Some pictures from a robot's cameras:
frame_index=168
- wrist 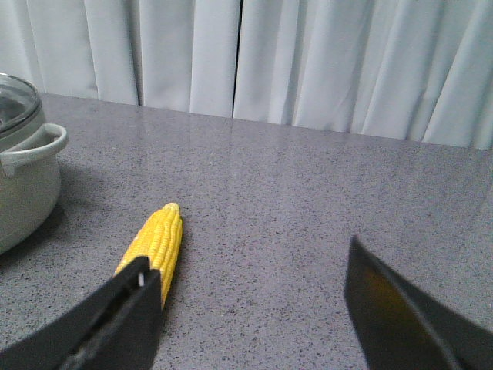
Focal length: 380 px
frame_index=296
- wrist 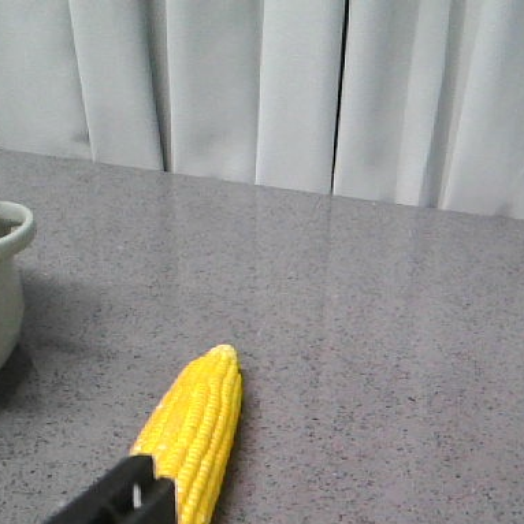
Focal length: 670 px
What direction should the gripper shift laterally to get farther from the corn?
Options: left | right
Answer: right
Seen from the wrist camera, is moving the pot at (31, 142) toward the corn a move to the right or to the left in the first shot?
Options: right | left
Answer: right
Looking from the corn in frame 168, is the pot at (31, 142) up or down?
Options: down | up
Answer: up
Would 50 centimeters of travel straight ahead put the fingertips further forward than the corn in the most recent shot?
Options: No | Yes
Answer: Yes
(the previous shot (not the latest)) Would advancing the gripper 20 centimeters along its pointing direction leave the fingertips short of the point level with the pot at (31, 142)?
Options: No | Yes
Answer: Yes
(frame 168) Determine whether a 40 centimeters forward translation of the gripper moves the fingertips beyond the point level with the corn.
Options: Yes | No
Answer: Yes
